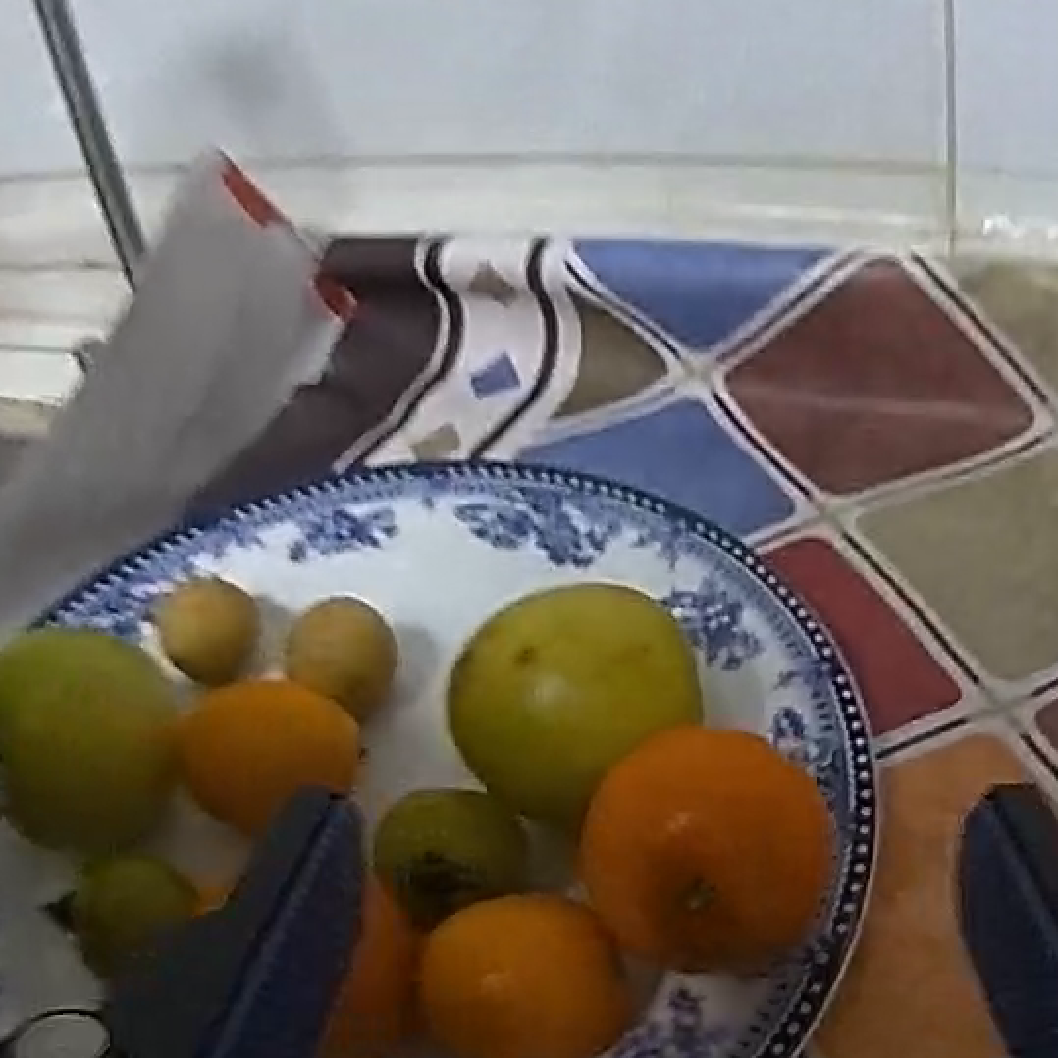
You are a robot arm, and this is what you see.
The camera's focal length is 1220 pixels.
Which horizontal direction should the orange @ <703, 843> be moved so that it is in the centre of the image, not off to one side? left
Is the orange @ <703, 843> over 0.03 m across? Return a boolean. true
